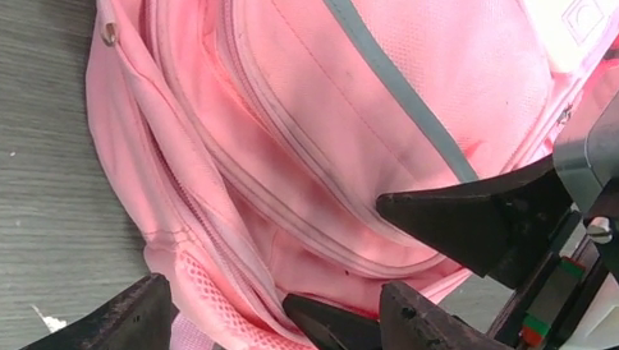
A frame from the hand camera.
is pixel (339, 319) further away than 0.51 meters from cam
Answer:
nope
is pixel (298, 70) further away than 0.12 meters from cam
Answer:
yep
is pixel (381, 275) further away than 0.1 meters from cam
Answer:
yep
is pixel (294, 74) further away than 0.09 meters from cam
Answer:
yep
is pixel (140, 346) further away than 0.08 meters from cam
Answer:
yep
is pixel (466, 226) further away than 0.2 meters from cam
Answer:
yep
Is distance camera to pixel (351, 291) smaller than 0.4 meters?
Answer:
yep
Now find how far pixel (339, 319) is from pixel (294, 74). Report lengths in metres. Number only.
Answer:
0.101
